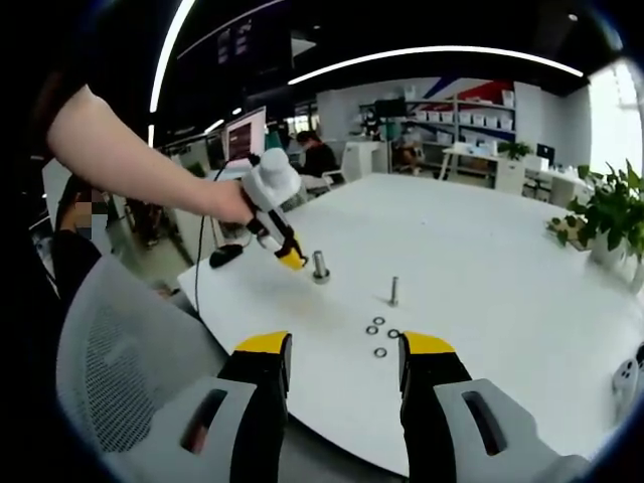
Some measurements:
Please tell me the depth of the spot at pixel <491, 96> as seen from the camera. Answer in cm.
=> 305.0 centimetres
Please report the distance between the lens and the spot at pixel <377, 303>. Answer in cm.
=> 36.1 centimetres
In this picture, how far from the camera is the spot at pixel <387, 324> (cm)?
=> 31.6 centimetres
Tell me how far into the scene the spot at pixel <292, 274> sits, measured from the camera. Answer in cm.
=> 46.3 centimetres
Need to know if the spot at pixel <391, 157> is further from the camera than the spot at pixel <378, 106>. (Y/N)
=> Y
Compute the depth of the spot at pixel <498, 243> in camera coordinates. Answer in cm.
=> 46.7 centimetres
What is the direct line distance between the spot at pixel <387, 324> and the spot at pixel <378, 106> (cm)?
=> 440.4 centimetres
